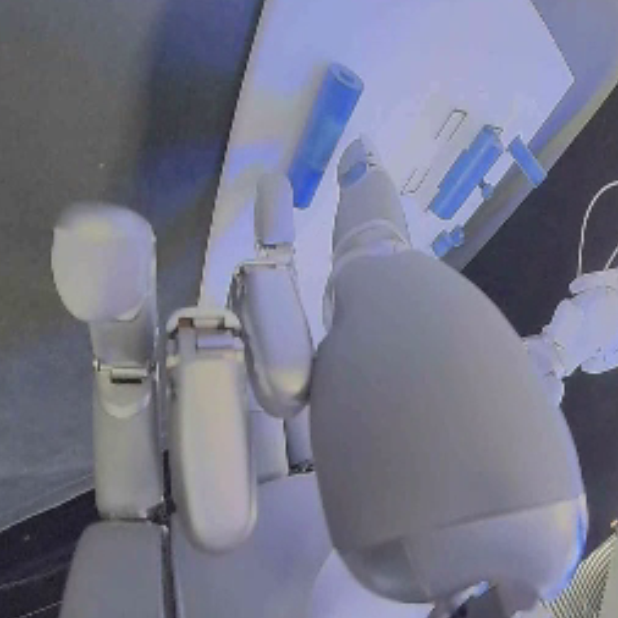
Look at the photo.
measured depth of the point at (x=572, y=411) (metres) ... 0.850
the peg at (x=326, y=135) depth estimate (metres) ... 0.109
